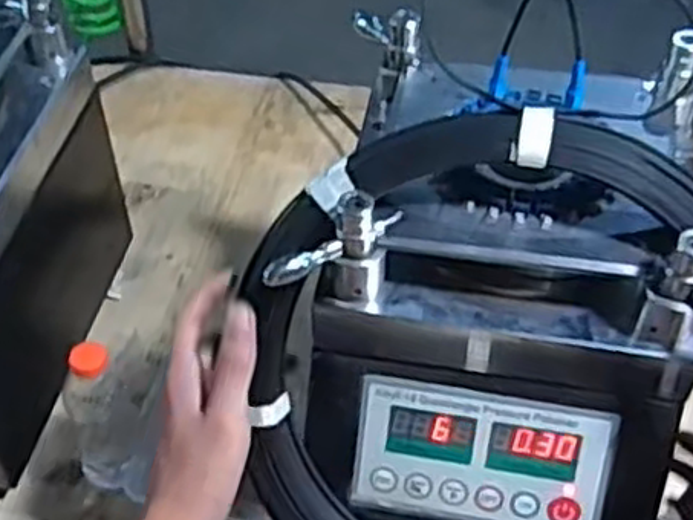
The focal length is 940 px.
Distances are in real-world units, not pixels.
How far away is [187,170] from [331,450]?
0.48 m

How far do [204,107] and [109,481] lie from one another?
0.48m

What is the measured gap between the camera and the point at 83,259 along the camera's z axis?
817 millimetres

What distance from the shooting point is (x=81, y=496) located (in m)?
0.72

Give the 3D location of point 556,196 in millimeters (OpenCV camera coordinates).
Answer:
(117, -35, 548)

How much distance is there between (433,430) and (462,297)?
0.09m

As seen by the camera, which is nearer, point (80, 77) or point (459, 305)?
point (459, 305)

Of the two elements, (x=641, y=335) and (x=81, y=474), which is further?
(x=81, y=474)

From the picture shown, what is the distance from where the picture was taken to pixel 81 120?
0.75 meters

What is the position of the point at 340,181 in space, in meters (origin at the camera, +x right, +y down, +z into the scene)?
(-0.004, -0.044, 0.542)

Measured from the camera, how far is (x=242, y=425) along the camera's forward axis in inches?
20.25

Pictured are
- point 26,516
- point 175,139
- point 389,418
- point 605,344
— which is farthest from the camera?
point 175,139

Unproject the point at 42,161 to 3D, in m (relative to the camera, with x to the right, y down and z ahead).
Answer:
(-0.223, -0.072, 0.684)

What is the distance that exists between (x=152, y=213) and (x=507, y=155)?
20.29 inches

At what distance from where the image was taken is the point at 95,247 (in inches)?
32.81

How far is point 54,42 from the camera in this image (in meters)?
0.71

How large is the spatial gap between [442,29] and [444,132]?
228.8 cm

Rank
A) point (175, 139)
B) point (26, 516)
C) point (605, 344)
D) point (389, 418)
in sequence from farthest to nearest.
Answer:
point (175, 139) > point (26, 516) > point (389, 418) > point (605, 344)

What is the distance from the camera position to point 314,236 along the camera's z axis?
0.54 m

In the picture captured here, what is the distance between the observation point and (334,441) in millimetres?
595

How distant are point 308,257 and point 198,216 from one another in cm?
44.2

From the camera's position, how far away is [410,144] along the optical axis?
0.52 metres

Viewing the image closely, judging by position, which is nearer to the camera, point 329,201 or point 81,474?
point 329,201
